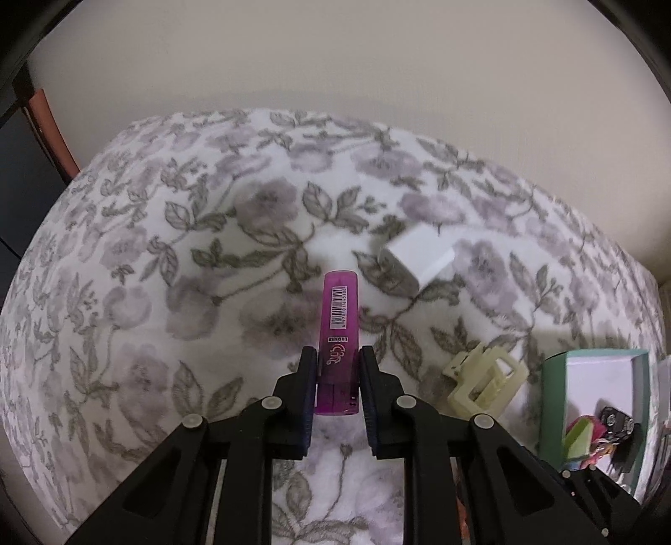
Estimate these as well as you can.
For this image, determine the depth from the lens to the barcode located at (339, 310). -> 13.6cm.
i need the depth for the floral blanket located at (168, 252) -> 20.2cm.
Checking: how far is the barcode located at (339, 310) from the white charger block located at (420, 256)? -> 7.7cm.
